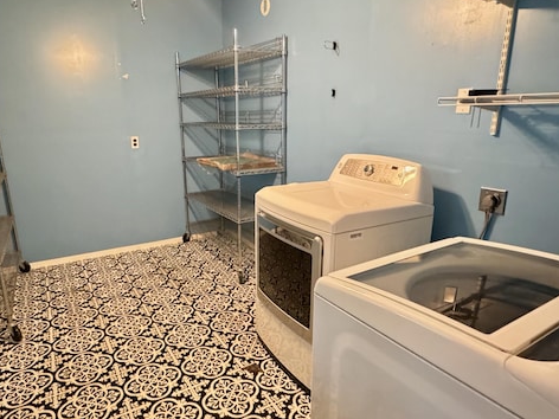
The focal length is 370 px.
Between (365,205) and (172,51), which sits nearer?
(365,205)

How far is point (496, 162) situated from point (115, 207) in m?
3.05

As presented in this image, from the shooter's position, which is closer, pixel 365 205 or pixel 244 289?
pixel 365 205

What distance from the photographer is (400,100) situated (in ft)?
6.59

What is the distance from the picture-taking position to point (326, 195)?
74.2 inches

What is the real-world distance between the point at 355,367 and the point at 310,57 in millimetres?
2168

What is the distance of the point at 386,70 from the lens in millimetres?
2061

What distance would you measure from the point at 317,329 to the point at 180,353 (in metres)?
1.27

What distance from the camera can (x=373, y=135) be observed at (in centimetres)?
219

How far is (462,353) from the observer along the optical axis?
722mm

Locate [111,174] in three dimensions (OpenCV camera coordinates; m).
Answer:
(-1.56, -0.32, 3.36)

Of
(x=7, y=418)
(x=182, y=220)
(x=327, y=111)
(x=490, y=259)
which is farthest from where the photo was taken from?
(x=182, y=220)

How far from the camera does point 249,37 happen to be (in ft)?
10.6

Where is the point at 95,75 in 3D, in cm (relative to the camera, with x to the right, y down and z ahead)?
(-159, -116, 312)

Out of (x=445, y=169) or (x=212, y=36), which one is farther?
(x=212, y=36)

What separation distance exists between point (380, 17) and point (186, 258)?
95.2 inches

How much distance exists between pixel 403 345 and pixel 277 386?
1212mm

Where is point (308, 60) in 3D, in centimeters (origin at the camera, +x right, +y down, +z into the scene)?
(19, -102, 261)

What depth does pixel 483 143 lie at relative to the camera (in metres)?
1.67

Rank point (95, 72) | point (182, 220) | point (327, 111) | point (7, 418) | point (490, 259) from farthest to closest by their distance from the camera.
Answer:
point (182, 220) > point (95, 72) > point (327, 111) > point (7, 418) > point (490, 259)

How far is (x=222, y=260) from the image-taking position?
3.34m

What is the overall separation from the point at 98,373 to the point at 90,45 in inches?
103

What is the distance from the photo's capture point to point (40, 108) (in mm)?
2965
